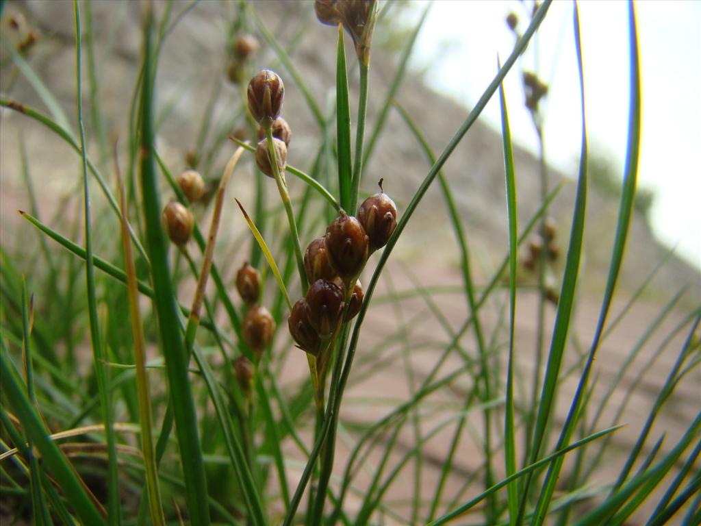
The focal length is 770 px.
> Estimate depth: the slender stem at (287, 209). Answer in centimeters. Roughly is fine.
Roughly 4 centimeters.
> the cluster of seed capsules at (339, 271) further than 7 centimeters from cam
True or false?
false
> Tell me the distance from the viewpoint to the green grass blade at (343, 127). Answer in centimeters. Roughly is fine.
The green grass blade at (343, 127) sits about 4 centimeters away.
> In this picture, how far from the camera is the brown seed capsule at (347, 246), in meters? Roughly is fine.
0.04 meters.
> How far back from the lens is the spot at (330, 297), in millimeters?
The depth is 37 millimeters.
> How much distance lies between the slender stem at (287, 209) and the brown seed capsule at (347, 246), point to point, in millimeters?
6 millimeters or so.
